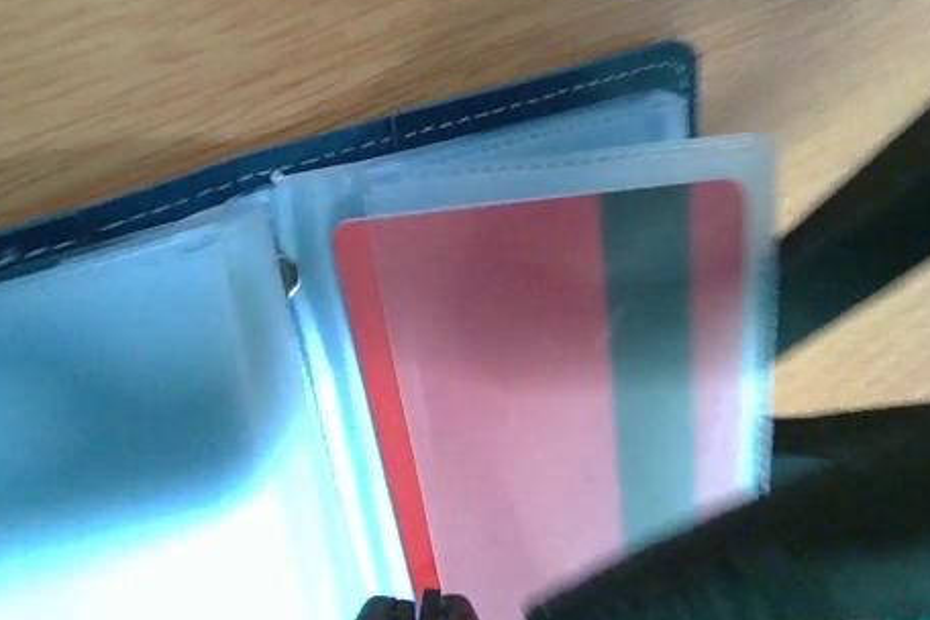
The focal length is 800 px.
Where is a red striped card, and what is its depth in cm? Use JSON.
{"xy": [519, 382], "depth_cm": 11.3}
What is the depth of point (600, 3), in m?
0.126
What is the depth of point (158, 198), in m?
0.104
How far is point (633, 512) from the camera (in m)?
0.118
